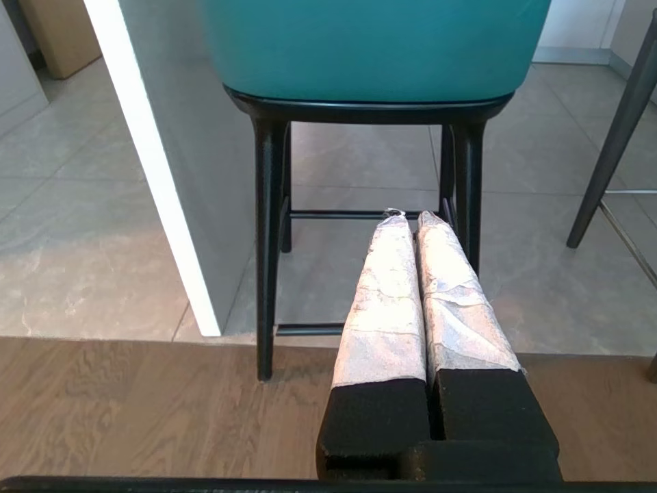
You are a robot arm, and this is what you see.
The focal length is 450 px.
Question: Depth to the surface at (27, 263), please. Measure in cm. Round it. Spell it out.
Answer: One hundred nineteen centimetres

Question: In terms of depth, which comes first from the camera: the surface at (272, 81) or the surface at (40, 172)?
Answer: The surface at (272, 81)

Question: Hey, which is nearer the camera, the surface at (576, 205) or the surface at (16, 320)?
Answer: The surface at (16, 320)

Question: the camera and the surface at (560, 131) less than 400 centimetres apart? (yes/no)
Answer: Yes

